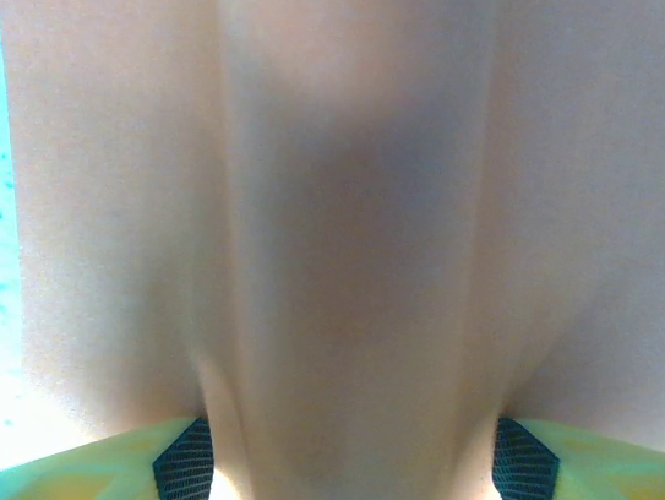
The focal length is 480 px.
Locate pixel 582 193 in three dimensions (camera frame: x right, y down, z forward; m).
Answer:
(0.039, -0.009, 0.074)

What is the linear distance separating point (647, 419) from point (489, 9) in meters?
0.079

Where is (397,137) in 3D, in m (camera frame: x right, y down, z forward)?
(0.010, -0.017, 0.073)

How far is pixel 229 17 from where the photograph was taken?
0.068 metres

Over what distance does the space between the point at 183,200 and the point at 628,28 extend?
2.77 inches

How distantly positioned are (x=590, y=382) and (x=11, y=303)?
0.345ft

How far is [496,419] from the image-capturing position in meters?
0.087

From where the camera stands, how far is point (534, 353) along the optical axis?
82 mm

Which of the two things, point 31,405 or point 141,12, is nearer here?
point 141,12

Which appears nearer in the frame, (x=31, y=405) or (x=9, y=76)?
(x=9, y=76)

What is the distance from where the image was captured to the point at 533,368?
83mm

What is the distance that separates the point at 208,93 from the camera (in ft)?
0.236

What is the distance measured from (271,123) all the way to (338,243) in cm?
2.1

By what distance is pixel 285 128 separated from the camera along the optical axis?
0.240ft

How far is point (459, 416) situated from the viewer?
0.087m

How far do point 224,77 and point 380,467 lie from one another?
0.242ft

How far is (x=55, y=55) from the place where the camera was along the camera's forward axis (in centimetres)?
7.1

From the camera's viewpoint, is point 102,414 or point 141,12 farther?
point 102,414

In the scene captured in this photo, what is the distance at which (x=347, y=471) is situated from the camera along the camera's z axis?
0.299 feet

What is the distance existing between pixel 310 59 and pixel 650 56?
1.91 inches

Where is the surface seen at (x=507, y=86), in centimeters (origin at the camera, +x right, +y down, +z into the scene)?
(2.6, -2.4, 6.9)
